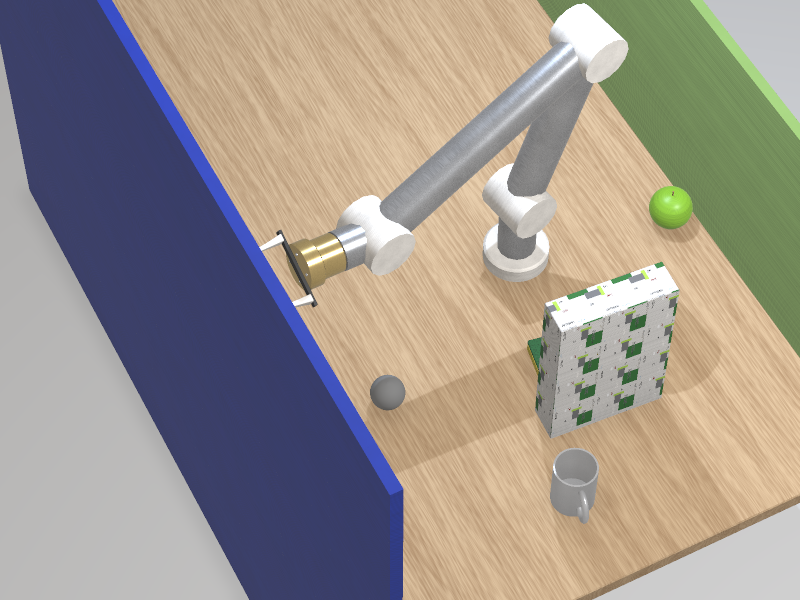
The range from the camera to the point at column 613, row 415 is 3.81 m.
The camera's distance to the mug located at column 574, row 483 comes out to 3.73 m.
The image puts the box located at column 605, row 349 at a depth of 3.63 m.
